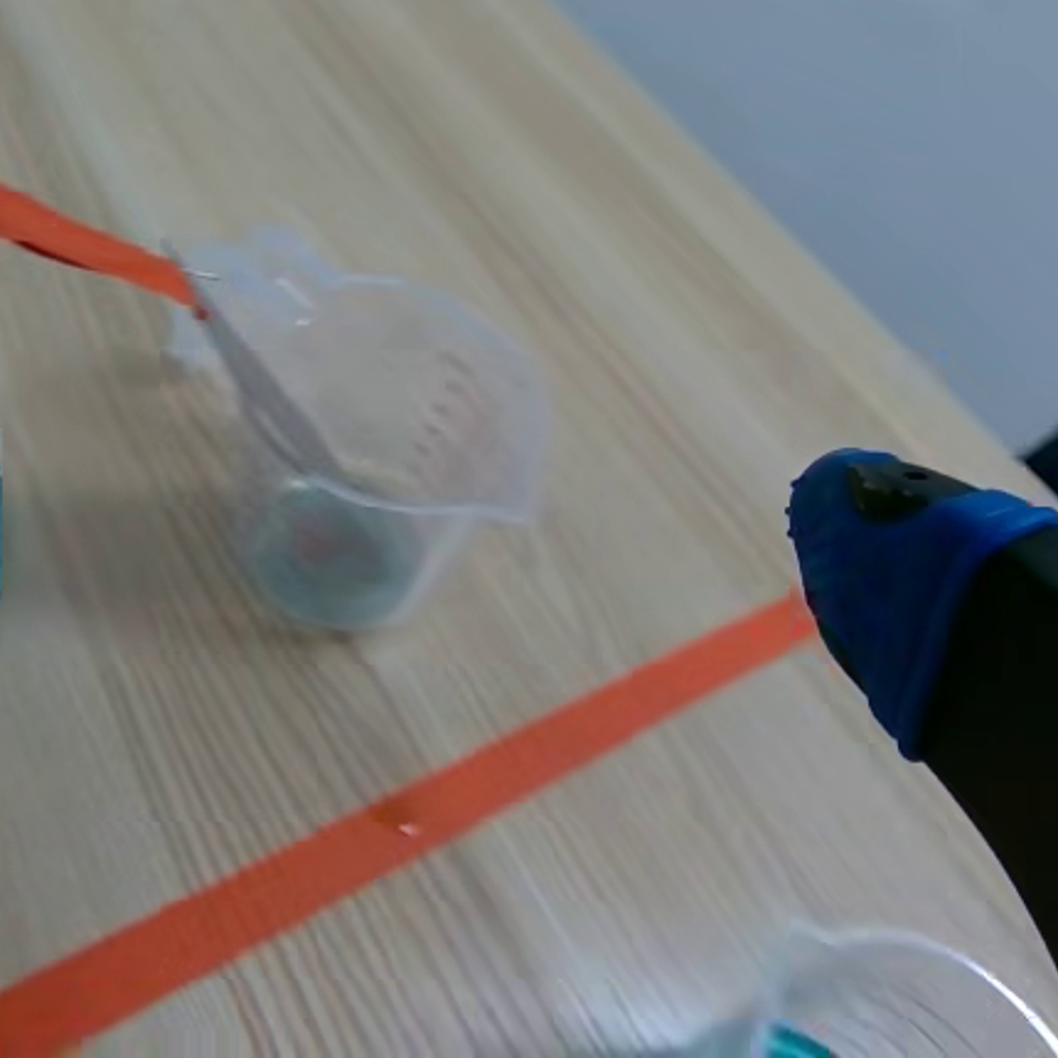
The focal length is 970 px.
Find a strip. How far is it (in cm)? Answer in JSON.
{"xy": [107, 982], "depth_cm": 23.3}
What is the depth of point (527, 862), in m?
0.29
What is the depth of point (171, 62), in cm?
49.9
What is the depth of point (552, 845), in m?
0.29
